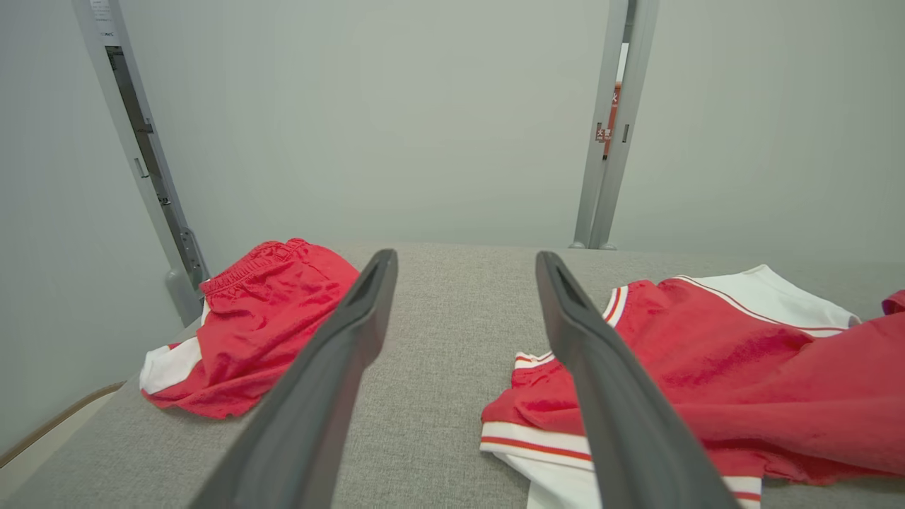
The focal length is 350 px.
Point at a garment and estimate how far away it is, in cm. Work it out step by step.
Pixel: (274, 295)
Edges: (180, 407), (309, 244)
Apparent span = sqrt((309 - 180)^2 + (407 - 244)^2) = 208 px
Actual span ≈ 19.3 cm
Depth = focal length * actual span / apparent span = 350 * 19.3 / 208 = 32.5 cm
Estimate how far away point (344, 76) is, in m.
0.666
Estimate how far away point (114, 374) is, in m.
0.542
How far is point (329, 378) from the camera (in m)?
0.066
